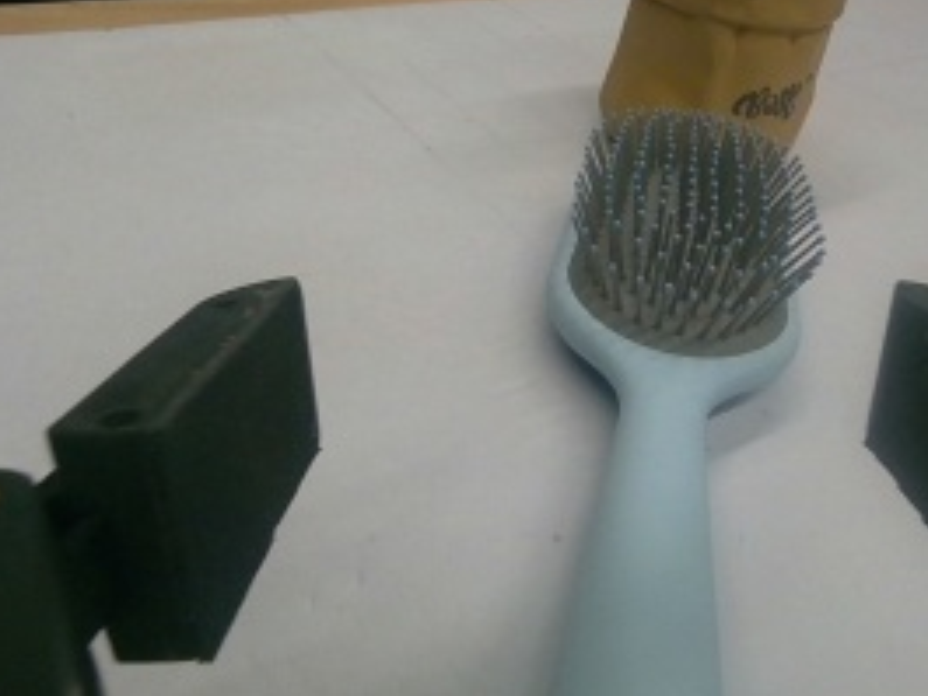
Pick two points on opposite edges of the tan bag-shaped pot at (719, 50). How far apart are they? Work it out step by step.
Actual span: about 7.4 cm
Opposite edges: (628, 17), (825, 52)
Span in pixels = sqrt((825 - 628)^2 + (52 - 17)^2) = 200 px
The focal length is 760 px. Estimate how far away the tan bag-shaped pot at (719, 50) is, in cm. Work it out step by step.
Depth = focal length * actual span / span in pixels = 760 * 7.4 / 200 = 28.1 cm
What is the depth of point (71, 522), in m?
0.072
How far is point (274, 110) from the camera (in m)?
0.301
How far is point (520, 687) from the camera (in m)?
0.142
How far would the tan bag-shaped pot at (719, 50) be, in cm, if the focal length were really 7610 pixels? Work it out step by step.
Depth = focal length * actual span / span in pixels = 7610 * 7.4 / 200 = 281.6 cm
